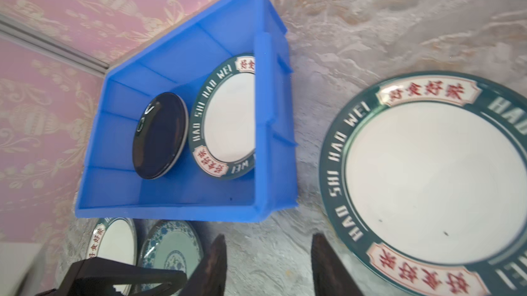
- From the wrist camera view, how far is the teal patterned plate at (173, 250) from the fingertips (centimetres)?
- 31.6 cm
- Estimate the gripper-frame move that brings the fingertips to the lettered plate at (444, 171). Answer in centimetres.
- right by 15.9 cm, then down by 3.2 cm, then forward by 8.9 cm
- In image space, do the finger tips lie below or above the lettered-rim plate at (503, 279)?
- above
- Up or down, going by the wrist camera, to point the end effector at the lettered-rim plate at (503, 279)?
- down
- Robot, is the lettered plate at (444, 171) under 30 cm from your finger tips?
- yes
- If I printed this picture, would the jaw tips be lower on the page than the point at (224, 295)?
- no
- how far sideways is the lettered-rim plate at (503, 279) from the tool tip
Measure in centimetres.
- right by 16.8 cm
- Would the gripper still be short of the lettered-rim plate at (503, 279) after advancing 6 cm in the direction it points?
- no
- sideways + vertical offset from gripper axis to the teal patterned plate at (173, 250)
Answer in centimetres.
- left by 14.8 cm, then down by 23.0 cm
